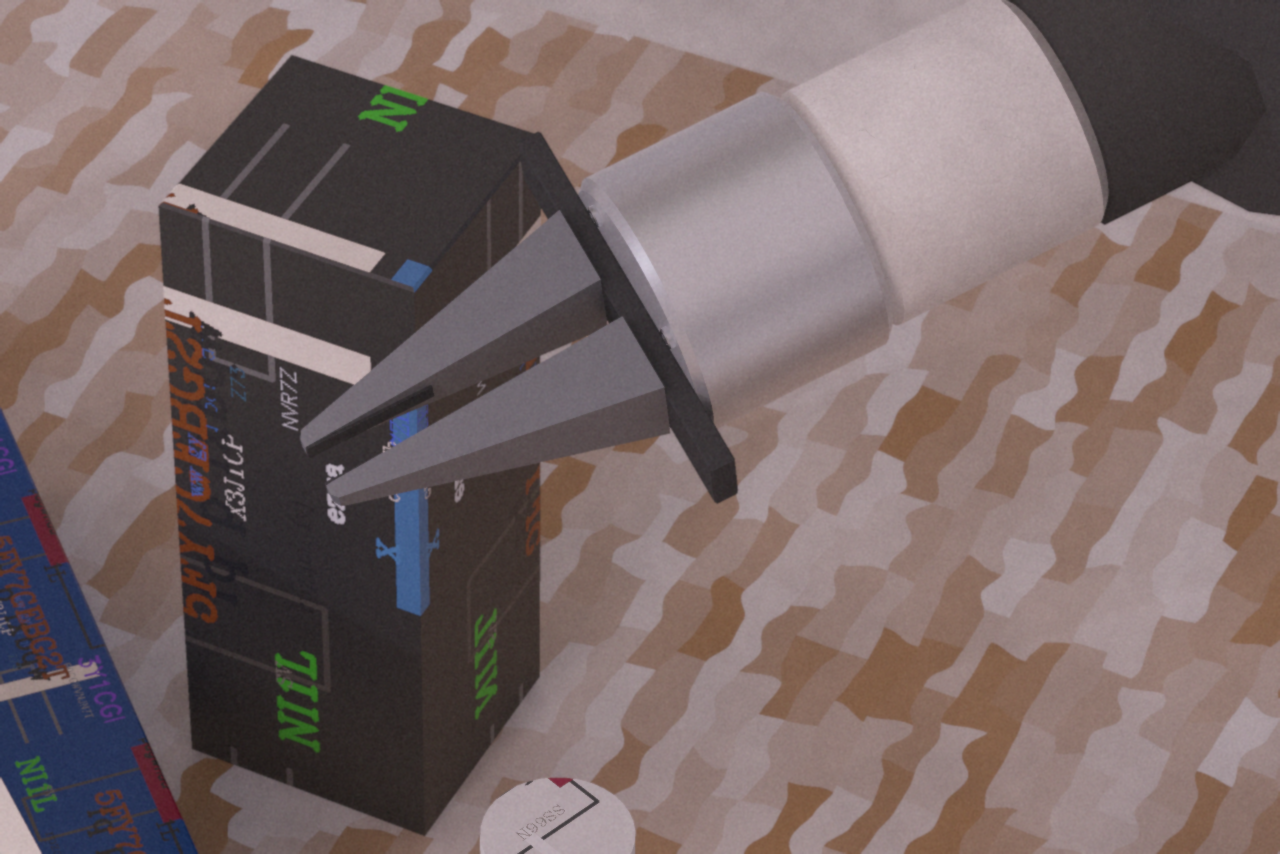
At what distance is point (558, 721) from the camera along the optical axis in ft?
4.466

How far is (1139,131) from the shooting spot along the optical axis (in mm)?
1154

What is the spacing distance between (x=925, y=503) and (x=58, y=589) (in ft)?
0.792

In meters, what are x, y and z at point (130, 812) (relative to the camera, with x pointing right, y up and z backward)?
(-0.124, -0.094, -1.283)

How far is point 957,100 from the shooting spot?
3.766 ft

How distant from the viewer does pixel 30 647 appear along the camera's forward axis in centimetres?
132.4

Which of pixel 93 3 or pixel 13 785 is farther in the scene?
pixel 93 3

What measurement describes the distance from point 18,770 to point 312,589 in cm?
8.5

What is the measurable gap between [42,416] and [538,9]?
8.95 inches

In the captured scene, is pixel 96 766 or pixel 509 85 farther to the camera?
pixel 509 85

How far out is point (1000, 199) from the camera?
1.150m

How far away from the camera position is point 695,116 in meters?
1.546

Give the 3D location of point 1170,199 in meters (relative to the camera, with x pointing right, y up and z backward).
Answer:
(0.153, 0.066, -1.521)

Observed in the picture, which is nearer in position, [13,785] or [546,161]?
[546,161]

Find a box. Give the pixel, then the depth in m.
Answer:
(261, 341), 1.241 m

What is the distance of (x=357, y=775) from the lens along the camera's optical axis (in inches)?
52.23

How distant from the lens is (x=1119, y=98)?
45.32 inches

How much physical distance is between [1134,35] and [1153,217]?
366 mm
